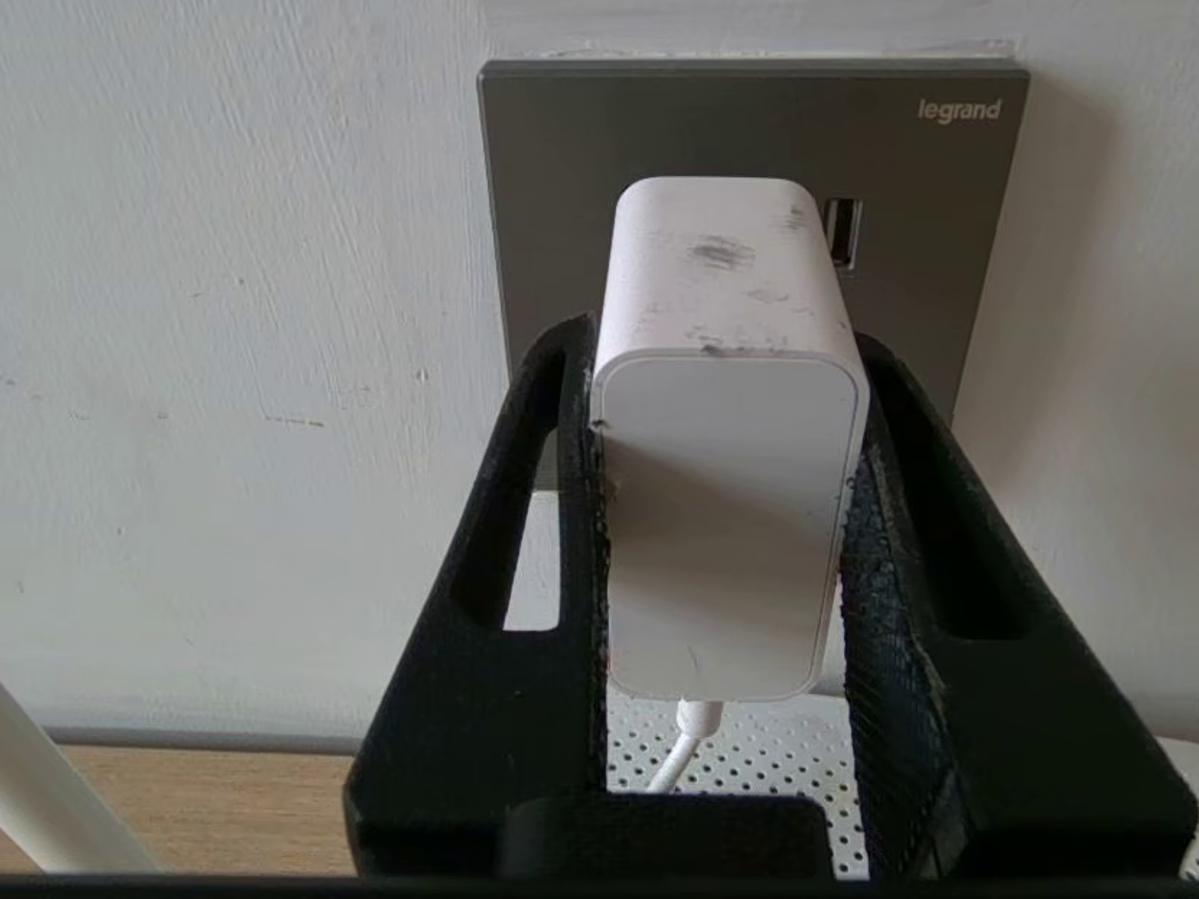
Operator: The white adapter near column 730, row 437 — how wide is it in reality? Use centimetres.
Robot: 3cm
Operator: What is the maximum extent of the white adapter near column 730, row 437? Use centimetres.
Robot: 7cm
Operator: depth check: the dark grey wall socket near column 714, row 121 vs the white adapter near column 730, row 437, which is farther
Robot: the dark grey wall socket
